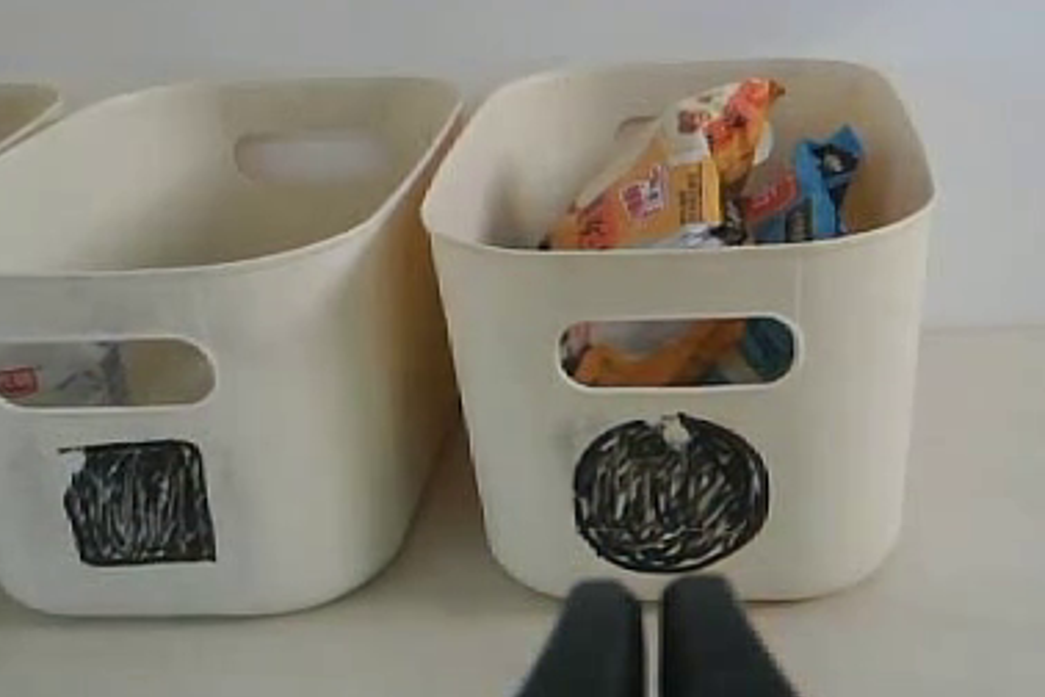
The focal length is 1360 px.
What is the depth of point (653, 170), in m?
0.56
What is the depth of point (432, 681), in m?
0.46
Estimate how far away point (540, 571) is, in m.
0.49
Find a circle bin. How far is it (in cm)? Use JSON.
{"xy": [778, 474], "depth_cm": 46.0}
